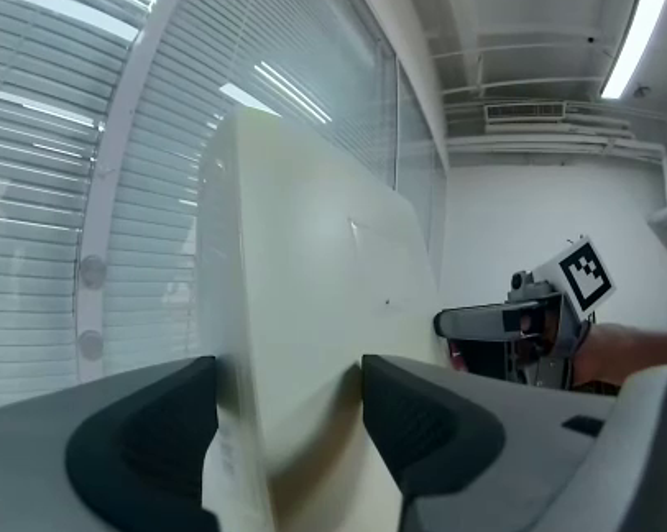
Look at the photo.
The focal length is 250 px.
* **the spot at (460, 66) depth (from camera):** 2.21 m
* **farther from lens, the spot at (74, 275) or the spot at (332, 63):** the spot at (332, 63)
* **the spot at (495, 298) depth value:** 2.94 m
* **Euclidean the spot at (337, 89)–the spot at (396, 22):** 1.09 m
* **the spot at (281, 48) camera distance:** 0.45 m
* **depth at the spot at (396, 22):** 1.10 m
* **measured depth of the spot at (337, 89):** 0.67 m
